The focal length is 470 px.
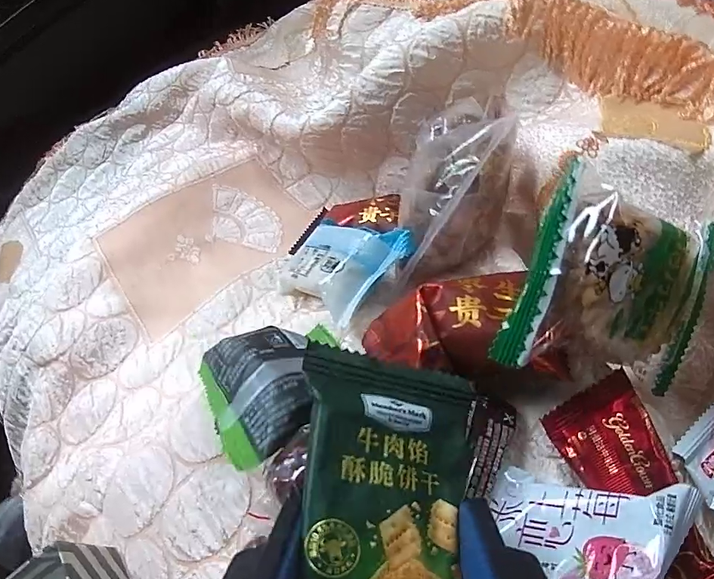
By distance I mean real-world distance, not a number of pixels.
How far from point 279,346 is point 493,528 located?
0.100m

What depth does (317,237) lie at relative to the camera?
23.4 centimetres

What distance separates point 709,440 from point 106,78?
0.621 meters

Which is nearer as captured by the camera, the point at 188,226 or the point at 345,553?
the point at 345,553

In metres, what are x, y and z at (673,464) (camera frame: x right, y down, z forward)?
(0.105, 0.053, 0.119)

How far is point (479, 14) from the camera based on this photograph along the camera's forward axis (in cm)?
21.0

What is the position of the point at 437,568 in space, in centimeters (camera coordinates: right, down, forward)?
(1.9, 6.6, 9.4)

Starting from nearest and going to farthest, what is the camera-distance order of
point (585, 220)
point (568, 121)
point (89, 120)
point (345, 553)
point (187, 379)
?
point (345, 553), point (585, 220), point (568, 121), point (187, 379), point (89, 120)

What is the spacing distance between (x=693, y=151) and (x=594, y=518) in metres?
0.128

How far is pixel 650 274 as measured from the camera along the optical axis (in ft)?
0.384

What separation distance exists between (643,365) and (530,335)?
5.7cm

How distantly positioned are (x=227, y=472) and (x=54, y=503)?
109 mm

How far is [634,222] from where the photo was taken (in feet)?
0.369

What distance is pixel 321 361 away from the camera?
0.119 meters

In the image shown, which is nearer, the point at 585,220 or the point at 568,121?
the point at 585,220

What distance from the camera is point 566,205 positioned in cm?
12.3

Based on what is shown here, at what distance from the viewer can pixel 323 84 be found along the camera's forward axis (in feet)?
1.146

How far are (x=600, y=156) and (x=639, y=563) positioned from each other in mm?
142

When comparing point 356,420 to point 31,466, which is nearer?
point 356,420

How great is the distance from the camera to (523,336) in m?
0.130

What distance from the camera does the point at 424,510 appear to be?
0.102m

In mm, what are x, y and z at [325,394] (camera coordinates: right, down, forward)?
(-8, 26, 113)

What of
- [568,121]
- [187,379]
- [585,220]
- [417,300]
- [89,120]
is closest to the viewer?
[585,220]
